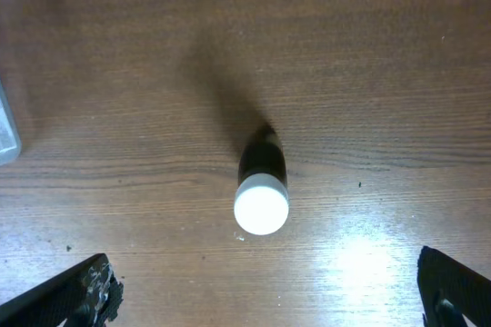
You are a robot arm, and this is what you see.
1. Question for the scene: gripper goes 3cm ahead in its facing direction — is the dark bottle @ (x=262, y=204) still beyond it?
Yep
